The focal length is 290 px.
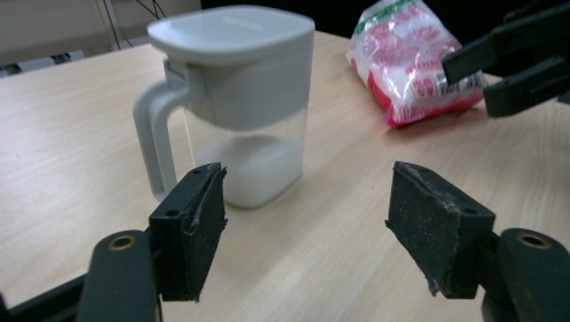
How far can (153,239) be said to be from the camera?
70 millimetres

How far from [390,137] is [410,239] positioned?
0.216 meters

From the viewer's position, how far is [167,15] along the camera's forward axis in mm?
1522

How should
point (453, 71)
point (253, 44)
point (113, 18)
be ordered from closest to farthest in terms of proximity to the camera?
point (253, 44) → point (453, 71) → point (113, 18)

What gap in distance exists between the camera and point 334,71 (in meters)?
0.417

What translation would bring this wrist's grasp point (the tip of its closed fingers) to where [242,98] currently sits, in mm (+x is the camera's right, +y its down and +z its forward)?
(-32, -40, 38)

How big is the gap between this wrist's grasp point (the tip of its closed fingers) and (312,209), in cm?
10.1

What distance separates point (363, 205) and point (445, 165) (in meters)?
0.098

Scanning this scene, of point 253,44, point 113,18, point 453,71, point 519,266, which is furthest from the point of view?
point 113,18

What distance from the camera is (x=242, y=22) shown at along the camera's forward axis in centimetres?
17.0

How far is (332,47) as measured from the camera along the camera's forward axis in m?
0.505

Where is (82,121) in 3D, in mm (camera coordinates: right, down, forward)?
(-205, -40, 294)

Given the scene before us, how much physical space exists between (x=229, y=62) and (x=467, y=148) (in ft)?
0.815

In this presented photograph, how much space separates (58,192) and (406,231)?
9.51 inches

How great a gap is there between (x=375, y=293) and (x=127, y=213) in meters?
0.170

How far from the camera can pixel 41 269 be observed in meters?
0.167

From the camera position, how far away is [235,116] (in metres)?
0.157

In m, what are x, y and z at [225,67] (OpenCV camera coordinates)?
(-0.029, -0.045, 0.141)

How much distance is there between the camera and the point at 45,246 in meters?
0.179

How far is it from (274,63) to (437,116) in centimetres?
24.9

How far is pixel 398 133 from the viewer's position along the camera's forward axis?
0.967 ft

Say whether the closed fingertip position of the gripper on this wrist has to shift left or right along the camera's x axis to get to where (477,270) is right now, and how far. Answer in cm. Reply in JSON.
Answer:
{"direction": "right", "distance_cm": 3.7}

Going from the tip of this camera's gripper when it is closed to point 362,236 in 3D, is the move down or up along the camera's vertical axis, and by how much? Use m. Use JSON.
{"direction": "down", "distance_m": 0.043}

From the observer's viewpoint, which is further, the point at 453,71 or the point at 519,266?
the point at 453,71

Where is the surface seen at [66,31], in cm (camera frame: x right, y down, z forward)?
(-97.5, -58.0, 129.0)

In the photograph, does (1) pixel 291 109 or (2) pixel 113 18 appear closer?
(1) pixel 291 109

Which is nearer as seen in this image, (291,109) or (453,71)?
(291,109)
